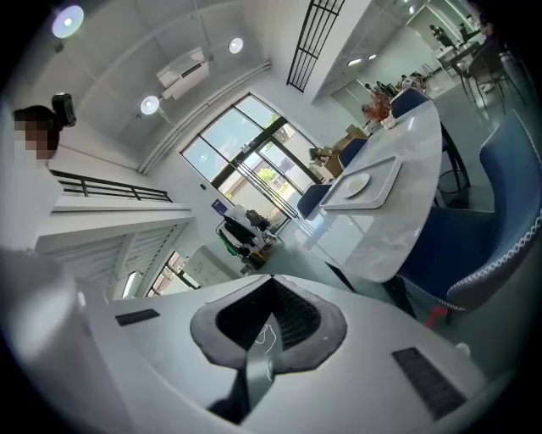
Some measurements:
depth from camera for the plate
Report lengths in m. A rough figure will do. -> 0.5
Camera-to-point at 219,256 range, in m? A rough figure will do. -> 3.8
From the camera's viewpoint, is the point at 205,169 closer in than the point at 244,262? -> No
